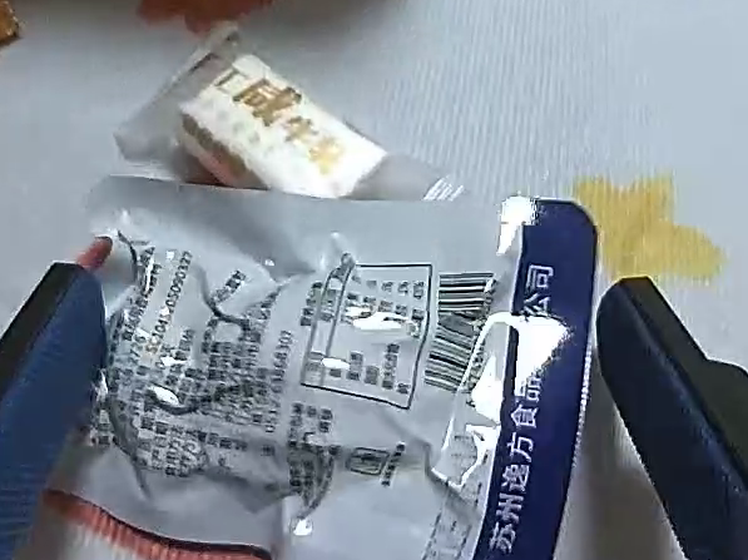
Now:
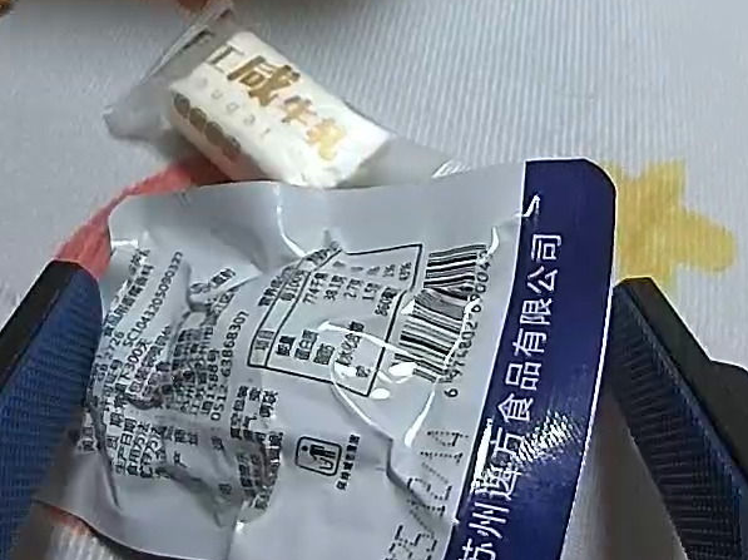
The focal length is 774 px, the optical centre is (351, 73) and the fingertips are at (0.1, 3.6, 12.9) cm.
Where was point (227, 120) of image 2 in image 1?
[232, 140]
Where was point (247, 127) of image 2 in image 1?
[252, 145]
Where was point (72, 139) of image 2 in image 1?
[85, 159]
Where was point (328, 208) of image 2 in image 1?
[329, 216]
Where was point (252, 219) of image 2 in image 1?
[255, 223]
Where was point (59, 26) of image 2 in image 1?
[71, 50]
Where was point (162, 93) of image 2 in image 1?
[170, 113]
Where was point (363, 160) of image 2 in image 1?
[363, 176]
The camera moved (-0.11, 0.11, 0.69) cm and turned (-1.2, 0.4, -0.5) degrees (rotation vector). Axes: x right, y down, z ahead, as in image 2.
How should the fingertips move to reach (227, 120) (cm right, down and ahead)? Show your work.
Same point in image 1: (232, 140)
Lens distortion: small
Corrected for the turn = (232, 140) rotated by (1.2, -0.4, 0.5) degrees = (226, 123)
Shift in y = 123 - 120 = 3 px, too small to triangulate
Depth ~ 13.0 cm
Right of the camera = (x - centre x) * depth / focal length = (227 - 351) * 13.0 / 774 = -2.1 cm
Down from the camera = (y - centre y) * depth / focal length = (120 - 73) * 13.0 / 774 = 0.8 cm
From the fingertips = (right, down, depth) - fingertips = (-2.1, 0.8, 13.0) - (0.1, 3.6, 12.9) = (-2.2, -2.8, 0.1) cm
Would the fingertips close on that exact spot? no
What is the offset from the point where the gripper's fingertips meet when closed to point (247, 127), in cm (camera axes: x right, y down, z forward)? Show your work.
Same point in image 1: (252, 145)
Lens distortion: small
Corrected for the turn = (252, 145) rotated by (1.2, -0.4, 0.5) degrees = (246, 128)
Shift in x = 246 - 247 = -1 px, too small to triangulate
Depth ~ 12.9 cm
Right of the camera = (x - centre x) * depth / focal length = (247 - 351) * 12.9 / 774 = -1.7 cm
Down from the camera = (y - centre y) * depth / focal length = (127 - 73) * 12.9 / 774 = 0.9 cm
From the fingertips = (right, down, depth) - fingertips = (-1.7, 0.9, 12.9) - (0.1, 3.6, 12.9) = (-1.8, -2.7, 0.0) cm
Would the fingertips close on that exact spot? no
